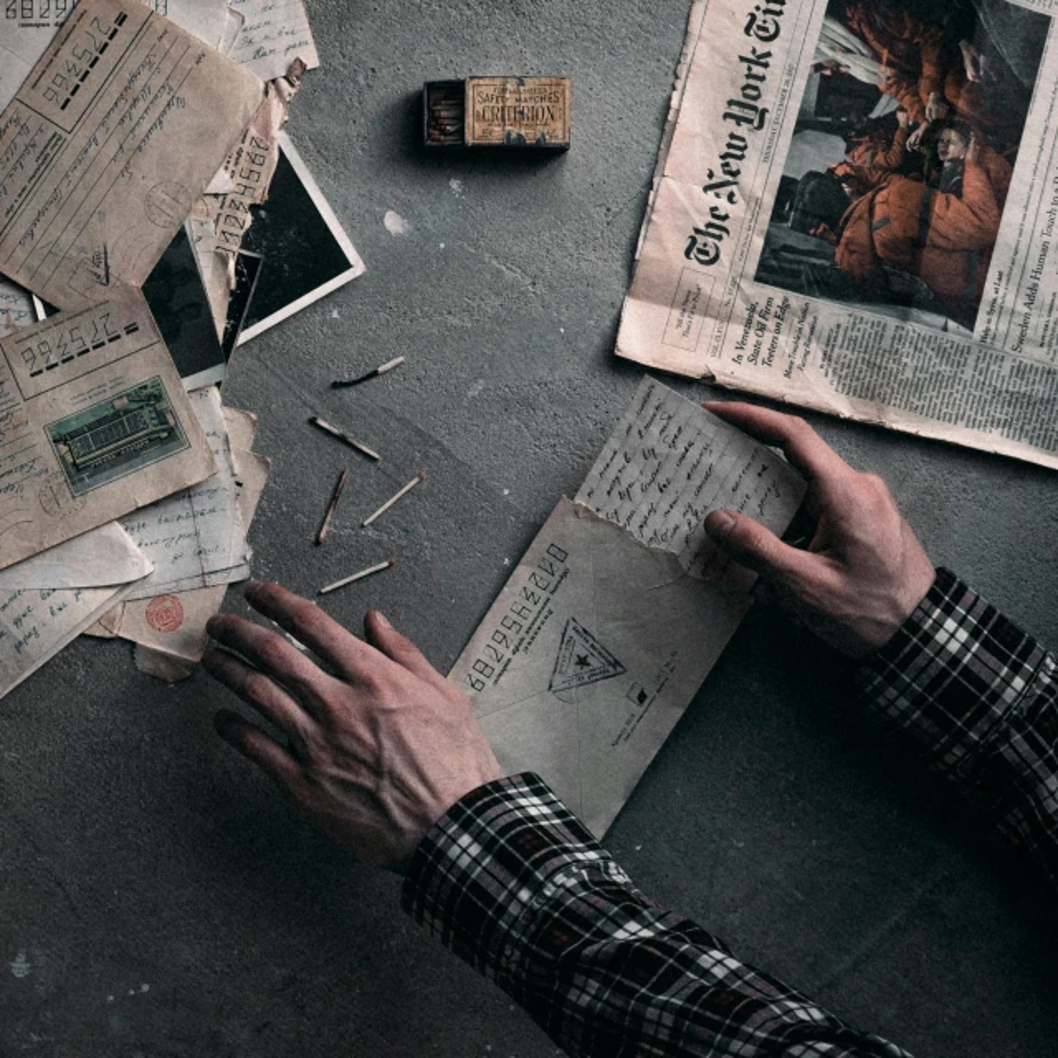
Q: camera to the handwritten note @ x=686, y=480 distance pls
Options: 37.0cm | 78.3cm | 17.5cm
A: 78.3cm
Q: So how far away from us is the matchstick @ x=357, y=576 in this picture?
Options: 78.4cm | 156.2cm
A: 78.4cm
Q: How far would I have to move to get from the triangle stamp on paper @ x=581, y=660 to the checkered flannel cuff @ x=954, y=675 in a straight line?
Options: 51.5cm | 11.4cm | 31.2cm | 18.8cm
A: 18.8cm
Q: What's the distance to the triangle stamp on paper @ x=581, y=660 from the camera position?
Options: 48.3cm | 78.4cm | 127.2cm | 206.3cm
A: 78.4cm
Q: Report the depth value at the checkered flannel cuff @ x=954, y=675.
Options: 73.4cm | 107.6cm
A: 73.4cm
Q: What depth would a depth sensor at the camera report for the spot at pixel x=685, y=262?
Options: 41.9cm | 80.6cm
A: 80.6cm
